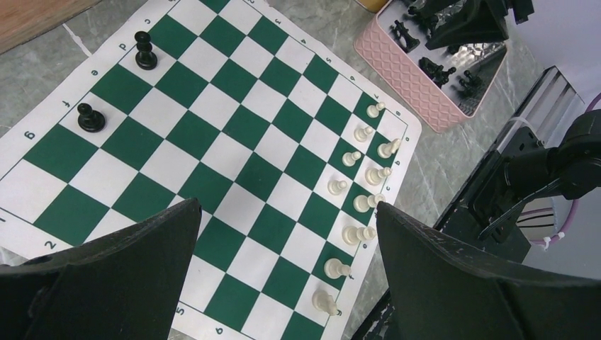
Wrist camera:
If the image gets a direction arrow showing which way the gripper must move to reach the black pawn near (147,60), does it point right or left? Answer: Left.
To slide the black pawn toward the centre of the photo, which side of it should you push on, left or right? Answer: Left.
